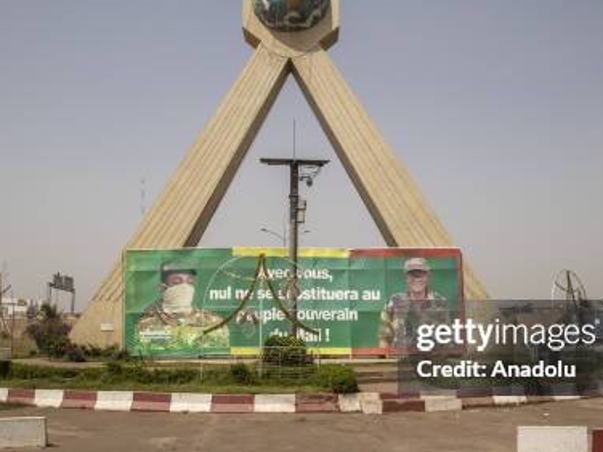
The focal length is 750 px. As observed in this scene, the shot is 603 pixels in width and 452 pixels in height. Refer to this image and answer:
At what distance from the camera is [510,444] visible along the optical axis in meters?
11.8

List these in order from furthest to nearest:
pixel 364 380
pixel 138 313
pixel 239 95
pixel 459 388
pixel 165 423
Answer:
pixel 239 95, pixel 138 313, pixel 364 380, pixel 459 388, pixel 165 423

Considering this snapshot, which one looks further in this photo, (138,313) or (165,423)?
(138,313)

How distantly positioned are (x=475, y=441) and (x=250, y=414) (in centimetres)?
561

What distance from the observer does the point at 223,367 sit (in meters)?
22.5

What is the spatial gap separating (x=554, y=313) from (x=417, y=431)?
1129 cm

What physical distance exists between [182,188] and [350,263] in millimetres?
8856

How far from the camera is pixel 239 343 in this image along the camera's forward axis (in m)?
27.9

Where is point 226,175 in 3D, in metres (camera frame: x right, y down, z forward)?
(-3.36, -2.27, 33.68)

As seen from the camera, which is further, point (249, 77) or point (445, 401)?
point (249, 77)

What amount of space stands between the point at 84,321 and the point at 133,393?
48.3ft

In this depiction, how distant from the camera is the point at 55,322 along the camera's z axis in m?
48.9

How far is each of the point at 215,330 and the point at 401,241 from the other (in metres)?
9.19

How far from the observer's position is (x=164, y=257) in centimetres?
2887

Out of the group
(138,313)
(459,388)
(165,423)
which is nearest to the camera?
(165,423)

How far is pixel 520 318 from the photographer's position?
24717 mm

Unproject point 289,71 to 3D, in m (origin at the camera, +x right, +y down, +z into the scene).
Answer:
(-0.58, -7.48, 36.21)

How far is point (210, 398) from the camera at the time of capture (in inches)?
656

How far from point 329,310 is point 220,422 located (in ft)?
45.0

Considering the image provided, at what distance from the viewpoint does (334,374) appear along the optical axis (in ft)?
59.4

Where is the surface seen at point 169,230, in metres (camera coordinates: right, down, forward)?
(-5.65, 0.17, 31.92)

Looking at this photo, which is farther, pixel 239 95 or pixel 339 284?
pixel 239 95

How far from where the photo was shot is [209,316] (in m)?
28.2
